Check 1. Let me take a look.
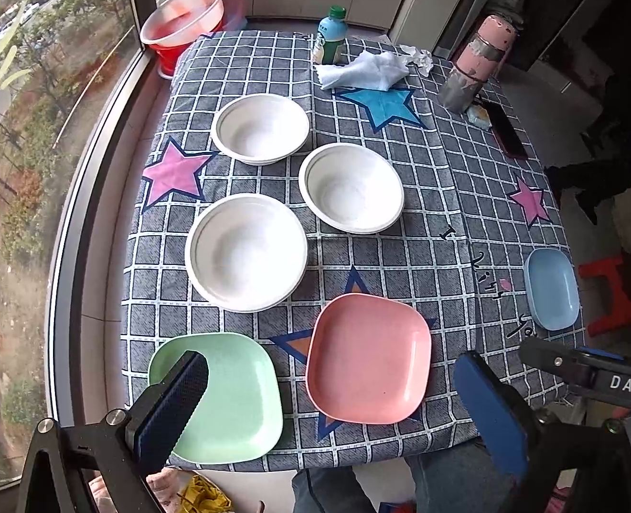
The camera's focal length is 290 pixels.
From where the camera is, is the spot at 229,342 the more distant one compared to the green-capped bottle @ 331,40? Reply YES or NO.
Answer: NO.
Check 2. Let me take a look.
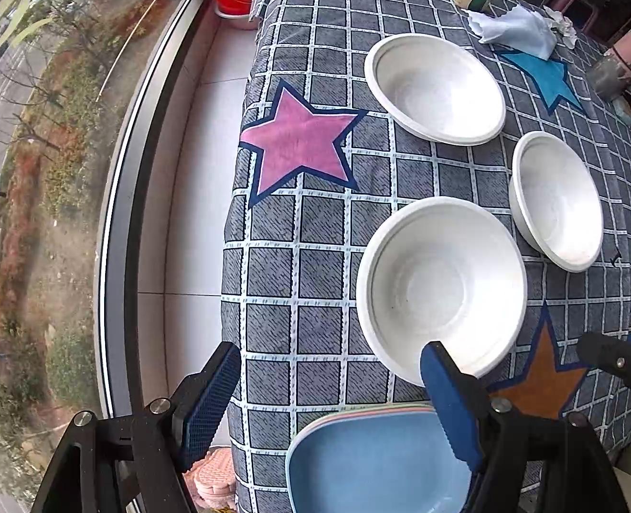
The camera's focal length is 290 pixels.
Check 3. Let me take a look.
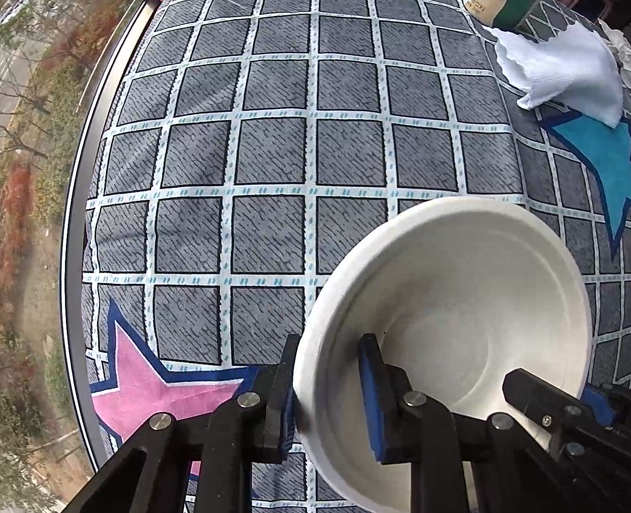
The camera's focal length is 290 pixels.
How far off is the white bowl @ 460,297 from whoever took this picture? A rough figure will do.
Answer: 12cm.
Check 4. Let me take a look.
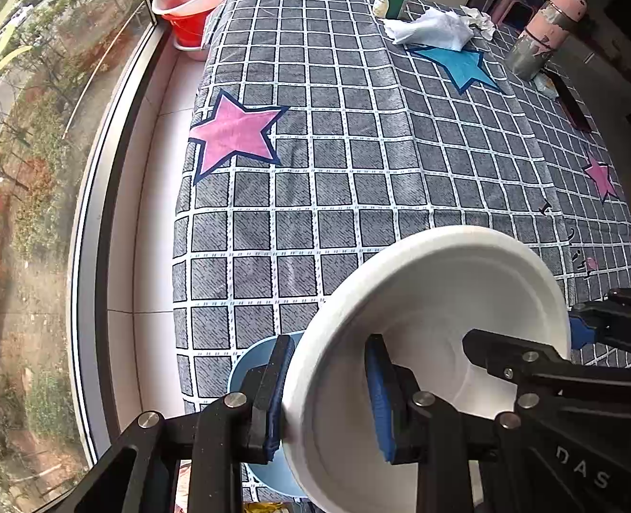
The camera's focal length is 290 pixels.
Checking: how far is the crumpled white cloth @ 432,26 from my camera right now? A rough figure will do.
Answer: 32cm.
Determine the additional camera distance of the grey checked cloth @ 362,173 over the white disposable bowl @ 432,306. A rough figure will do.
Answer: 16cm.
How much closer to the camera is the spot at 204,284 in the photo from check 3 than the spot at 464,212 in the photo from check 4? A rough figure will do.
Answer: 16cm.
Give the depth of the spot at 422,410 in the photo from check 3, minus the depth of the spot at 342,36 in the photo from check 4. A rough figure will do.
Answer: -27cm.
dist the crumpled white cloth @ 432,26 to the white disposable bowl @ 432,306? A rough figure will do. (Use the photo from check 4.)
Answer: 45cm.
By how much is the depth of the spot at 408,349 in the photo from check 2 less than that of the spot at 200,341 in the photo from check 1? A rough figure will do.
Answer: 10cm.
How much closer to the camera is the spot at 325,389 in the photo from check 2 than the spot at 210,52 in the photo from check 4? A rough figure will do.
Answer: 10cm.
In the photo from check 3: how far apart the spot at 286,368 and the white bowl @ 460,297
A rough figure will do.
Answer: 8cm.
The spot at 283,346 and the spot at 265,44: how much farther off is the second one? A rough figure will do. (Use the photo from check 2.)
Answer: 4cm.
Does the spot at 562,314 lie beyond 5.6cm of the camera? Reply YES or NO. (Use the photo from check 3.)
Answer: YES.
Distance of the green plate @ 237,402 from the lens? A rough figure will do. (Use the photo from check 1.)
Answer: 29cm.
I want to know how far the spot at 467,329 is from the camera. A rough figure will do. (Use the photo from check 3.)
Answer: 12cm.
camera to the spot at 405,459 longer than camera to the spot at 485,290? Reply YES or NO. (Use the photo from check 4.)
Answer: NO.
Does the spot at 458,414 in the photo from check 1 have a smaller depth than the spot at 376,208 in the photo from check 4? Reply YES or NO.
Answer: NO.
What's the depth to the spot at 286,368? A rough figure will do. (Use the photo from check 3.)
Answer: 9cm.
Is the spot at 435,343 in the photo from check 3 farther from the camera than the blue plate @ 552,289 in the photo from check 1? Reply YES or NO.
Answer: NO.
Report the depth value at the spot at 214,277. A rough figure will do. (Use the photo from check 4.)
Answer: 24cm.
